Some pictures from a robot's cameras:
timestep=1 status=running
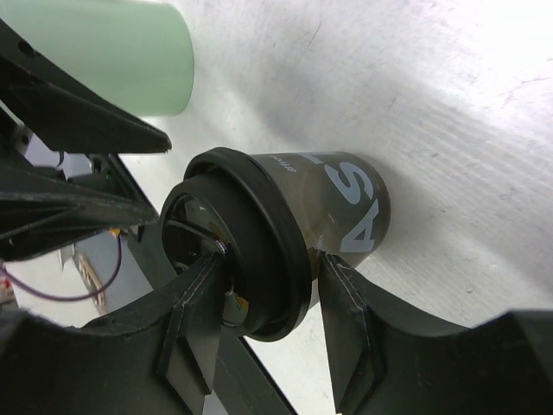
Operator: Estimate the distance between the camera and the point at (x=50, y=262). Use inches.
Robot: 39.7 in
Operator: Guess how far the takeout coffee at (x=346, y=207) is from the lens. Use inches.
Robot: 6.0 in
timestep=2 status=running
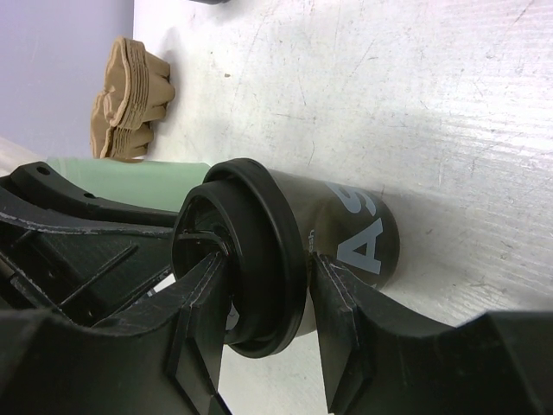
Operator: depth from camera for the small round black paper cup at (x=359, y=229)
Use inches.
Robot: 6.6 in
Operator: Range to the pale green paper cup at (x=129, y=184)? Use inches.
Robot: 12.7 in
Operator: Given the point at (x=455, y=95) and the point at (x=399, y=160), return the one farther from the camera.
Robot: The point at (x=399, y=160)
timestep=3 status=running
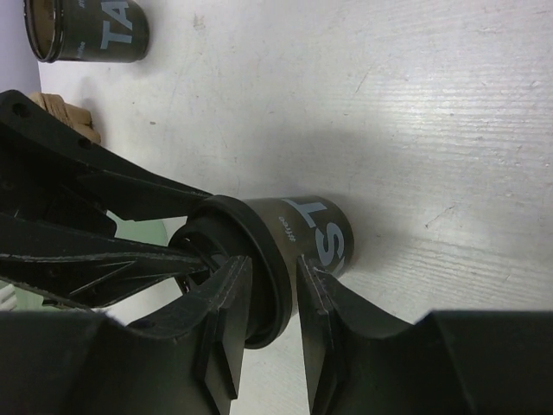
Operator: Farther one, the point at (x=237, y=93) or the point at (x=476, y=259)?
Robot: The point at (x=237, y=93)
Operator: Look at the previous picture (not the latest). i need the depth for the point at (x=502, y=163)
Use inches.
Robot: 5.9 in
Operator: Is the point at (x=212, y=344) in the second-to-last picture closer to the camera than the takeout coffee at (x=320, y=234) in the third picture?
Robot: Yes
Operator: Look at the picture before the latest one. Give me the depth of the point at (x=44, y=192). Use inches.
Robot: 8.0 in
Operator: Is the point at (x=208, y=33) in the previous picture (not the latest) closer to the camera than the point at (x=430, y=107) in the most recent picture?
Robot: No
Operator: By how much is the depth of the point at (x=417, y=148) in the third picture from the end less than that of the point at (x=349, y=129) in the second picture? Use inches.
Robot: 1.8 in
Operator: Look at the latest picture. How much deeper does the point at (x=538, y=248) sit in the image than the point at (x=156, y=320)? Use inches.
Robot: 3.8 in
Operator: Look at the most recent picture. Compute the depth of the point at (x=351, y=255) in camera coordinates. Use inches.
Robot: 9.5 in
